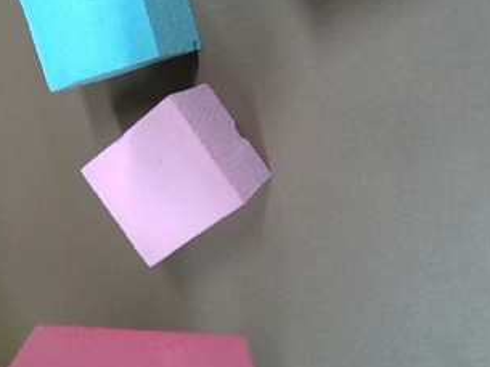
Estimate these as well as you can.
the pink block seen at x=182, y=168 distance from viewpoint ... 287 mm
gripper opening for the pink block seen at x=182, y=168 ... 76 mm
